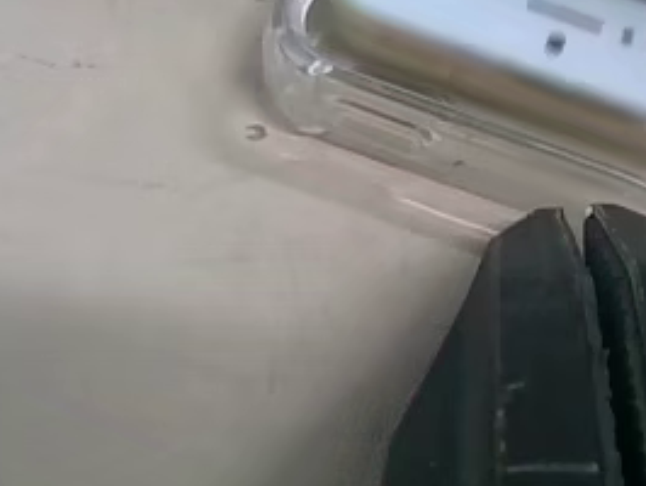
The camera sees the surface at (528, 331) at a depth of 69 millimeters.
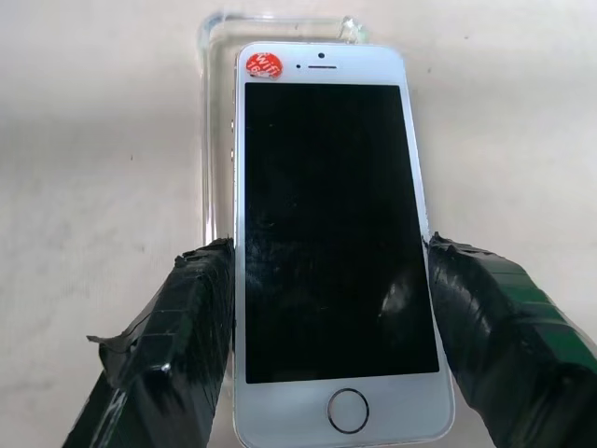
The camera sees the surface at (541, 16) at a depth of 149 millimeters.
